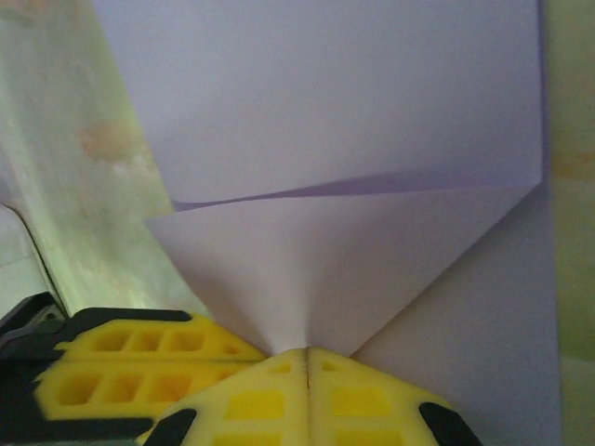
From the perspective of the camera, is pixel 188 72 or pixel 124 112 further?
pixel 124 112

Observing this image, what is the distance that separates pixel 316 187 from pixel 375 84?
0.02 metres

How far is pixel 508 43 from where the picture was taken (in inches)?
1.69

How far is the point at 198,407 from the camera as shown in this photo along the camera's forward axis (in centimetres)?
6.4

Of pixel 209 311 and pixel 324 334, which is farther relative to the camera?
pixel 209 311

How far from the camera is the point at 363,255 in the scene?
70mm

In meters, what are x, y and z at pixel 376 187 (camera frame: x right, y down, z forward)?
(0.013, -0.006, 0.063)

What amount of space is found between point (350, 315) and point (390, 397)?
0.71 inches

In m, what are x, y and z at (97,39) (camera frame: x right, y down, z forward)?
(-0.067, -0.061, 0.118)

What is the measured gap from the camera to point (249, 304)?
0.351 ft

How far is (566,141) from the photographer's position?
0.139 ft

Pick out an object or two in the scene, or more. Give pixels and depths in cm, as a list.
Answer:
- sheet (353, 111): 6.1 cm

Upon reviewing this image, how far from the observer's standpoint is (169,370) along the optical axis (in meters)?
0.10

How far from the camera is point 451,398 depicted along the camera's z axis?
2.71 inches

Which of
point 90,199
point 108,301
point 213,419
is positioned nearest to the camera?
point 213,419

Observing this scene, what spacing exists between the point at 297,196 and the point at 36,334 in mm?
100

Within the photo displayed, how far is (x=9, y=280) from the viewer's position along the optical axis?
40.6 centimetres

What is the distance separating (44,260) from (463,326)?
48.7 centimetres
